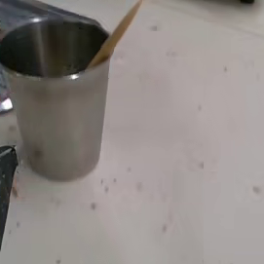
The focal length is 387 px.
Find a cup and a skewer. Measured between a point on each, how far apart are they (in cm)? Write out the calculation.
Cup: pixel (55, 100), depth ≈ 19.4 cm
Skewer: pixel (119, 32), depth ≈ 20.8 cm
Gap in the image plane ≈ 4.9 cm
Depth gap = 20.8 - 19.4 = 1.4 cm
Distance = sqrt(gap in the image plane^2 + depth gap^2) = sqrt(4.9^2 + 1.4^2) = 5.1 cm
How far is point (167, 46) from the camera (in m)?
0.372
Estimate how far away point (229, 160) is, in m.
0.256
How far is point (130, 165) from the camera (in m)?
0.253
